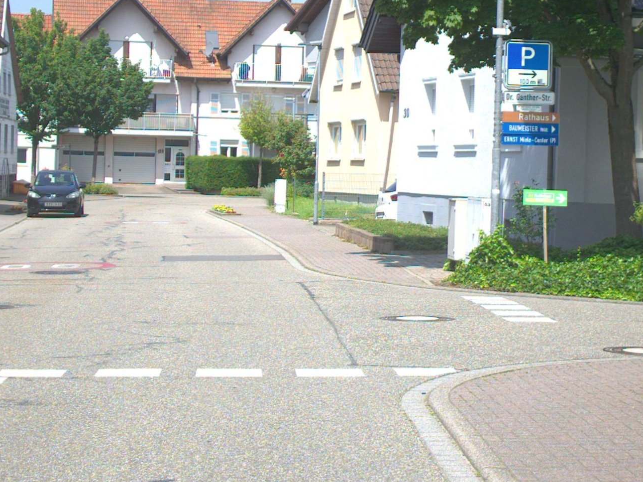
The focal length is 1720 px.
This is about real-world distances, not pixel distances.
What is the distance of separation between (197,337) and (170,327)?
105cm

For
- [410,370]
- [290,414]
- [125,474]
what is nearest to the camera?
[125,474]

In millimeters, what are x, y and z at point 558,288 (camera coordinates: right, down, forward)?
(2955, 591, 21528)

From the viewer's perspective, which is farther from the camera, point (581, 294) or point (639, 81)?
point (639, 81)

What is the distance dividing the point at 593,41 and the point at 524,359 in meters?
11.1

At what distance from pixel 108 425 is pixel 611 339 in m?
6.95

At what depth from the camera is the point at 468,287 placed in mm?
22669

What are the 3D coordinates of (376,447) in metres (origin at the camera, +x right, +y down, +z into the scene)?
(0.30, 1.13, 9.51)

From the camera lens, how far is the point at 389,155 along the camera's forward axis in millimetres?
59341

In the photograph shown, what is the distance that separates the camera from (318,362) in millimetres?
13719

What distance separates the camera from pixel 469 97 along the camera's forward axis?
3535 centimetres

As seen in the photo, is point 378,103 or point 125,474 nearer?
point 125,474

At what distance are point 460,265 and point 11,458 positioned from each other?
16969 mm

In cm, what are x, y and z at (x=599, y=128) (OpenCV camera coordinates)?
(493, -198, 3057)

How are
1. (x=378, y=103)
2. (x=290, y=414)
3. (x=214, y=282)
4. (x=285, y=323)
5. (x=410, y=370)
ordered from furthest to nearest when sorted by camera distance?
(x=378, y=103)
(x=214, y=282)
(x=285, y=323)
(x=410, y=370)
(x=290, y=414)

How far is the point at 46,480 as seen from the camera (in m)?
8.46

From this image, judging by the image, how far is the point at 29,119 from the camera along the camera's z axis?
257ft

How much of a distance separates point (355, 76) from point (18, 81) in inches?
702

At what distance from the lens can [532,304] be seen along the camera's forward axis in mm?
19836

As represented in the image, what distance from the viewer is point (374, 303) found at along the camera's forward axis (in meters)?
19.4

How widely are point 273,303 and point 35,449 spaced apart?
10204 mm

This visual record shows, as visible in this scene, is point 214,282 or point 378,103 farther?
point 378,103

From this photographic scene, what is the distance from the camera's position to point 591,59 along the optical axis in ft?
88.2
